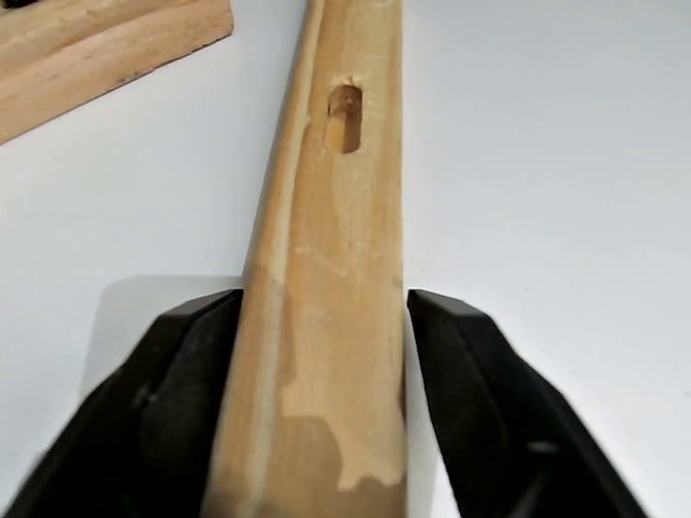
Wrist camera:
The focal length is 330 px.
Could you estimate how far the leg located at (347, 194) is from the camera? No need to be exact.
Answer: Roughly 10 centimeters from the viewpoint.
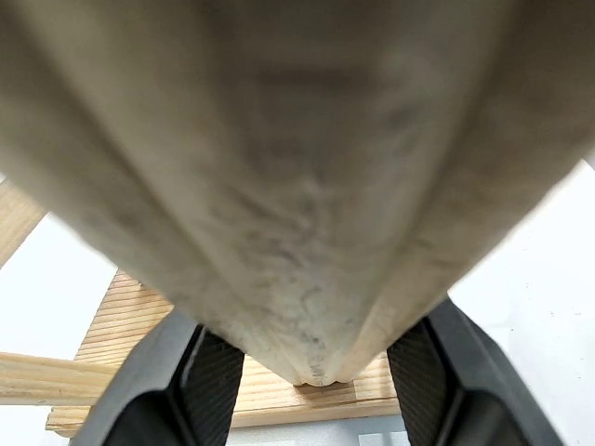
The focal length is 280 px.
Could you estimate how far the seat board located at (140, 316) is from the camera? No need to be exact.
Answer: Roughly 19 centimeters from the viewpoint.
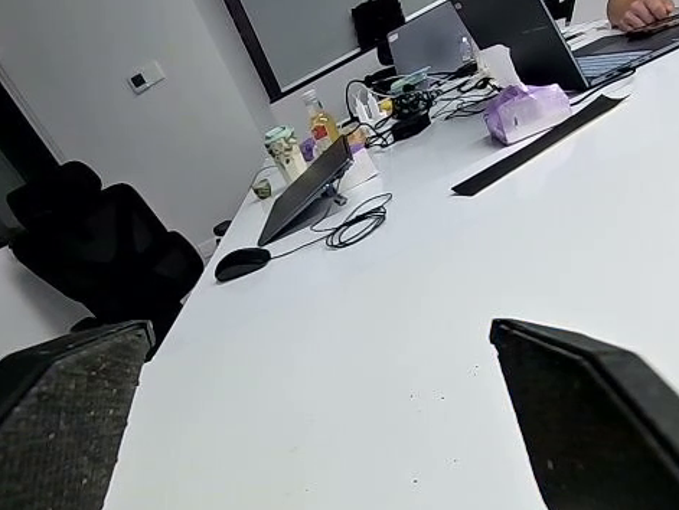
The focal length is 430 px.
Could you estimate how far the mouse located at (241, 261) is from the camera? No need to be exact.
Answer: Roughly 75 centimeters from the viewpoint.
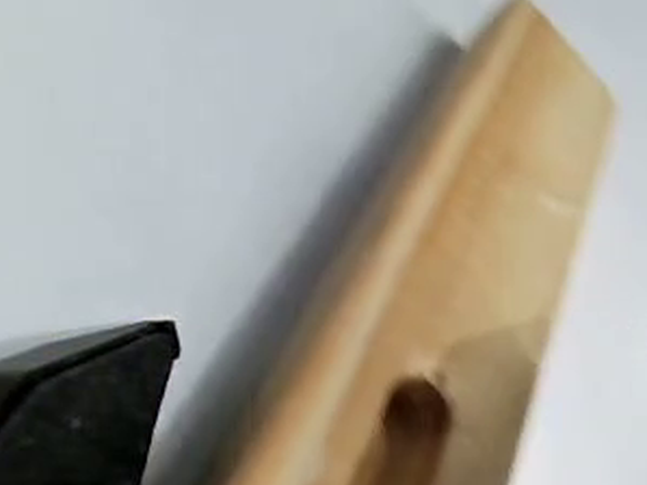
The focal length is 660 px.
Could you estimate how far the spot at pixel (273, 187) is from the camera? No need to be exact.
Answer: Roughly 13 centimeters from the viewpoint.
